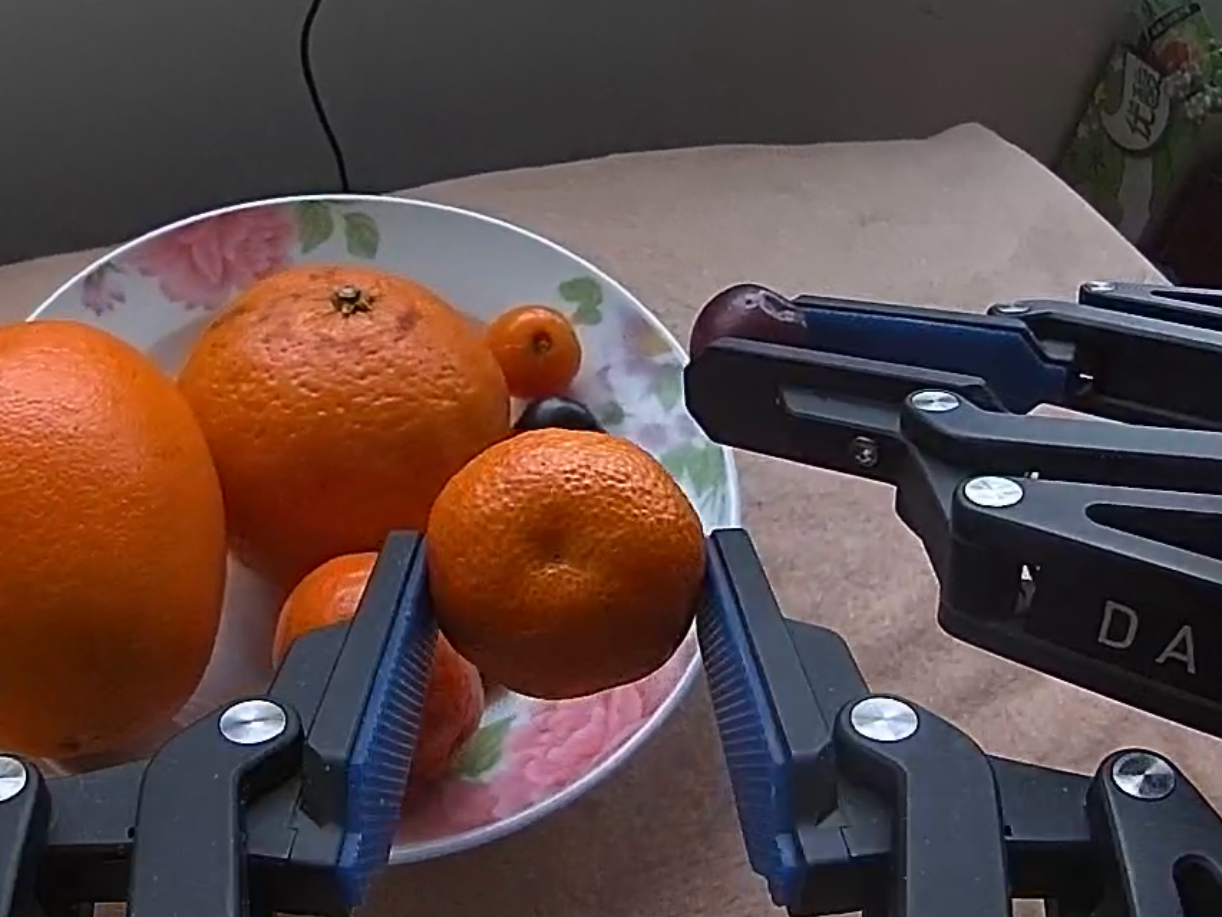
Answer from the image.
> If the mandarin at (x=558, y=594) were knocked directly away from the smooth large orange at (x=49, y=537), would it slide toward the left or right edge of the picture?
right
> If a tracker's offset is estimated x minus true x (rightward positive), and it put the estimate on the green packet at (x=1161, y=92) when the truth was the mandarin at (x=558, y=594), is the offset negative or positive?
positive
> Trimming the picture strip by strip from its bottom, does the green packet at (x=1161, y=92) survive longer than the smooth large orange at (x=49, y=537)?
yes
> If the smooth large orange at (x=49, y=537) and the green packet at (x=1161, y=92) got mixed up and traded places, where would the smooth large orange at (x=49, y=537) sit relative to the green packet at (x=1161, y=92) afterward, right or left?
right
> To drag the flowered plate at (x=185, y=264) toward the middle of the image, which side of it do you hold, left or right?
right
